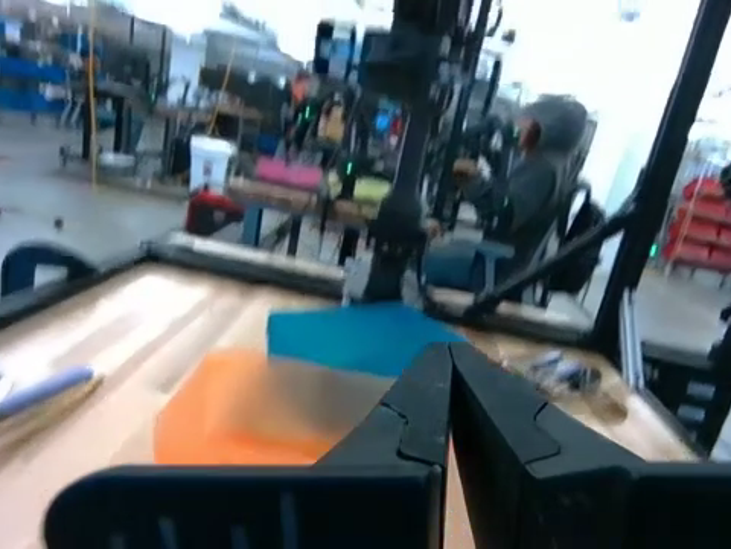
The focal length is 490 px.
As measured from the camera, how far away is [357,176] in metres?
2.022

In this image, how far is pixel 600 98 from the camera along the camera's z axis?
4511 millimetres

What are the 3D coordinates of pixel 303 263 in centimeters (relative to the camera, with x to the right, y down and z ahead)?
(-10.9, -2.0, 90.1)

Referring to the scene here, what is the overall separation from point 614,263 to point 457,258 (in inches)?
45.05

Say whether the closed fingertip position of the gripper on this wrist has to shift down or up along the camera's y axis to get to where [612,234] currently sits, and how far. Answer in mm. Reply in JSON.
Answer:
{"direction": "up", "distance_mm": 81}

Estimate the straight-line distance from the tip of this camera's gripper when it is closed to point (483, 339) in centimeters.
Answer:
65.1

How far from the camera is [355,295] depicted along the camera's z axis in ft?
2.520

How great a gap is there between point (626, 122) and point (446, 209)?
353.5 centimetres

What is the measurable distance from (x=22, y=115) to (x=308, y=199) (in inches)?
191.15

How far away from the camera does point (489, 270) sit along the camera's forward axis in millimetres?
1857

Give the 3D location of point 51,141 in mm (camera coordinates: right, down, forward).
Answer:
(-3254, -1385, 5369)

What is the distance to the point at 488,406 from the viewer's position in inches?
2.86

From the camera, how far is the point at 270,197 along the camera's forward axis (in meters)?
1.788

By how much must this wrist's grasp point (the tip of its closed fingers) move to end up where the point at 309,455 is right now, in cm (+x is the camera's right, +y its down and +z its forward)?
(-6.2, 12.3, 28.6)

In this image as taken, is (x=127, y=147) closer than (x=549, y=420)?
No

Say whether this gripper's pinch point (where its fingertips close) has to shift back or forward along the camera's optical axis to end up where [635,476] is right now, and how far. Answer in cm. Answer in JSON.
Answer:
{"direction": "back", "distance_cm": 7.4}

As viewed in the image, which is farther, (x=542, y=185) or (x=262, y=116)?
(x=262, y=116)

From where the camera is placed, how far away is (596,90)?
176.99 inches

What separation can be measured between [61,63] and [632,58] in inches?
216.00

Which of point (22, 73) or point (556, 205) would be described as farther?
point (22, 73)

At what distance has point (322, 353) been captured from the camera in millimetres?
539

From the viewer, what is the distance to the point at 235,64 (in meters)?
4.933

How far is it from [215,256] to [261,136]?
456.9 centimetres

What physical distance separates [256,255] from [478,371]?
0.831 m

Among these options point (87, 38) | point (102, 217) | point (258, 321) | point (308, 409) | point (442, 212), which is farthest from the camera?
point (87, 38)

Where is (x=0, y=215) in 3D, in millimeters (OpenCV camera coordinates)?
(-2597, -419, 3716)

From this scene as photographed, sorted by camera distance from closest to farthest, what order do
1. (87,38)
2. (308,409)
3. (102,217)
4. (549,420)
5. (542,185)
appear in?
(549,420)
(308,409)
(542,185)
(102,217)
(87,38)
